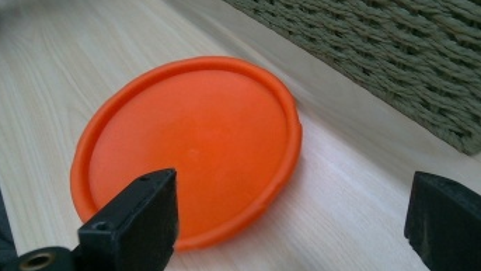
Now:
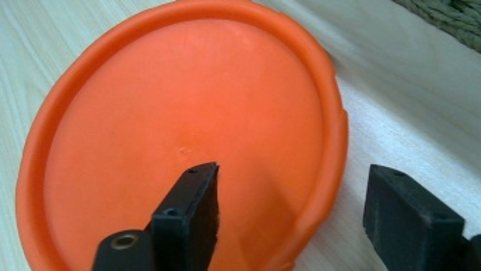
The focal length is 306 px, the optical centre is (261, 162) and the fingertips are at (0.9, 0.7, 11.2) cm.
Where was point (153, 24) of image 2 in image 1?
[176, 71]
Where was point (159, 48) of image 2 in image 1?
[178, 86]
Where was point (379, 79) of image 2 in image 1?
[324, 112]
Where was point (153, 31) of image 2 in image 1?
[175, 75]
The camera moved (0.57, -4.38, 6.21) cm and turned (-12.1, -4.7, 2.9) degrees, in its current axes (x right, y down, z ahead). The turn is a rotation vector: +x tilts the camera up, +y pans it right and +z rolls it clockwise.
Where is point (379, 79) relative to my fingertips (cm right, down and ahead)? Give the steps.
Match in image 1: (324, 112)
Lens distortion: small
Without the rotation = (324, 112) rotated by (12.1, 4.7, -2.9) degrees = (351, 36)
Parallax in y = 36 − 79 = -43 px
Pixels from centre = 36 − 162 = -126 px
Depth = (focal length × move down − pixels from centre × move ahead) / parallax = (306 × (-4.38) − (-126) × 6.21) / (-43) = (-1340.28 − (-782.46)) / (-43) = -557.82 / (-43) = 13.0 cm
Right of the camera = (x − centre x) × depth / focal length = (379 − 261) × 13.0 / 306 = 5.0 cm
Down from the camera = (y − centre y) × depth / focal length = (79 − 162) × 13.0 / 306 = -3.5 cm
Offset = (right, down, depth) − fingertips = (5.0, -3.5, 13.0) − (0.9, 0.7, 11.2) = (4.1, -4.2, 1.8) cm
Between the fingers? no
